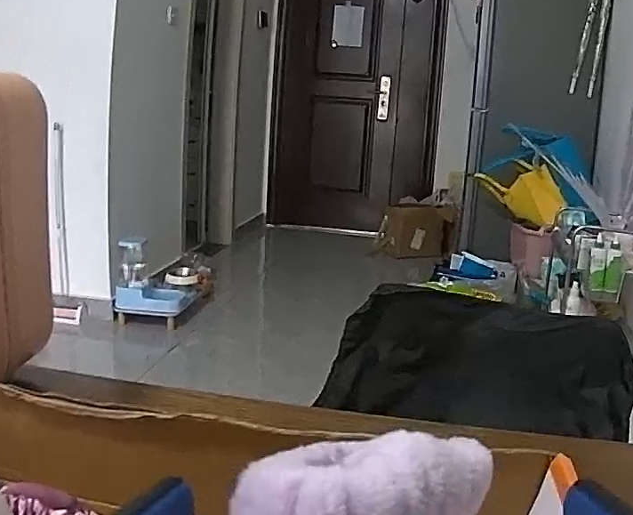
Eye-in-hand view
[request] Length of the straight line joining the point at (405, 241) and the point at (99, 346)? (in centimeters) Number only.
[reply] 212.1
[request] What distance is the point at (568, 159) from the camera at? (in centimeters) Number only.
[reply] 222.4
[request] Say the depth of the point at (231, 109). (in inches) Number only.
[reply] 148.2
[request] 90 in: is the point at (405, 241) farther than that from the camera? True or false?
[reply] true
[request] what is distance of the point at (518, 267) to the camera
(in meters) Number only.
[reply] 2.536
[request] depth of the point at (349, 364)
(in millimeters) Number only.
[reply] 1072
